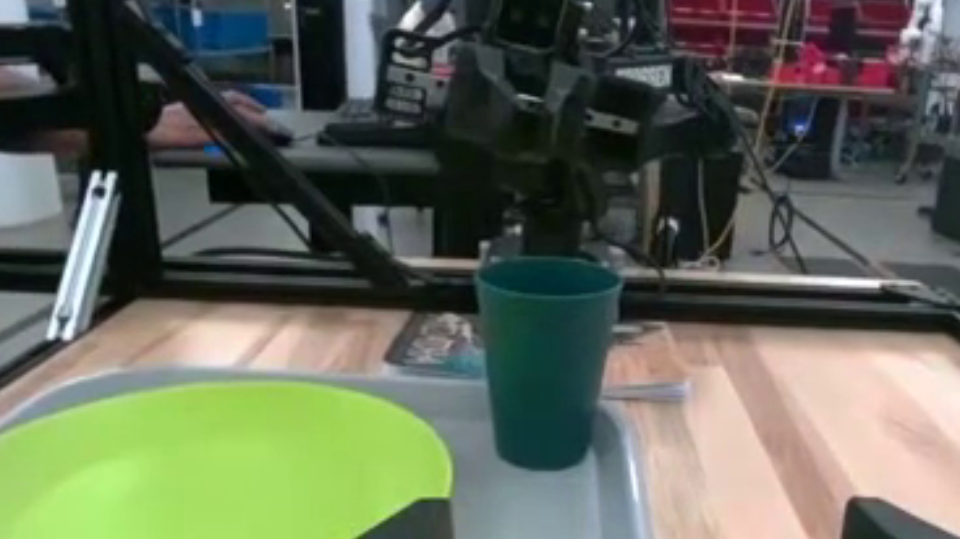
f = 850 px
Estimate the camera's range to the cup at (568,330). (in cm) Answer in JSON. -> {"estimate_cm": 44.3}
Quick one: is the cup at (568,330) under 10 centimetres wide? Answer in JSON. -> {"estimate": true}
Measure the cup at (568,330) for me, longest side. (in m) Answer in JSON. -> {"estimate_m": 0.122}
